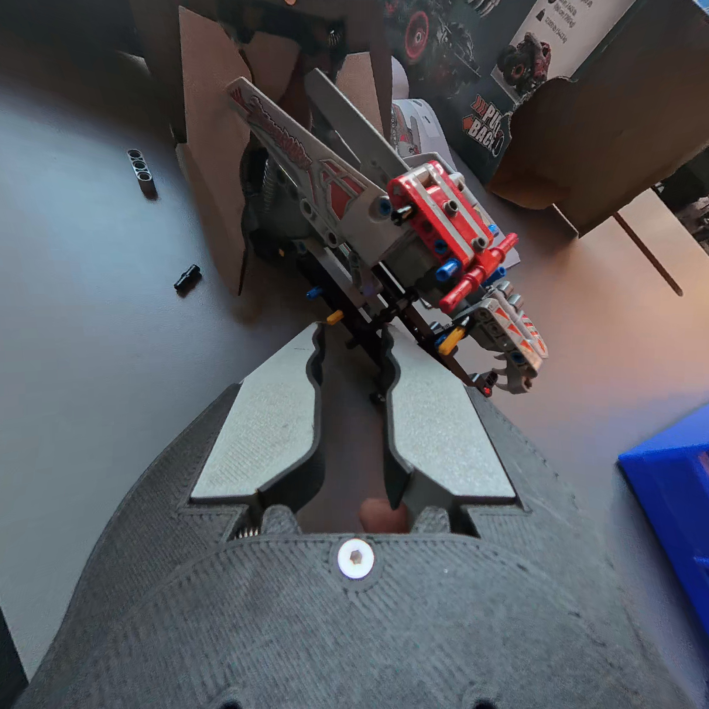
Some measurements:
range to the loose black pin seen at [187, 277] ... 15.3 cm
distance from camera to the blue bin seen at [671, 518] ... 18.7 cm
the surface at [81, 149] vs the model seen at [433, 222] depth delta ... 6.2 cm
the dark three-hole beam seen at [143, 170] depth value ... 16.3 cm
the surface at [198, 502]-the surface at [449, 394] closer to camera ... the surface at [198, 502]
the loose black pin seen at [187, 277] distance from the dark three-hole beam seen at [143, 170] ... 6.9 cm
